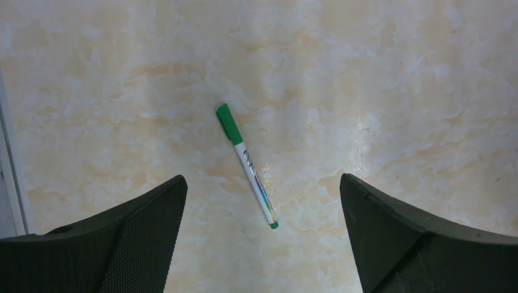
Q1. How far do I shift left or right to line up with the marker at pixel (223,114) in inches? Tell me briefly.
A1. I'd say 1.6 inches left.

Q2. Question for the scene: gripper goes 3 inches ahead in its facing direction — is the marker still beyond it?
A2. Yes.

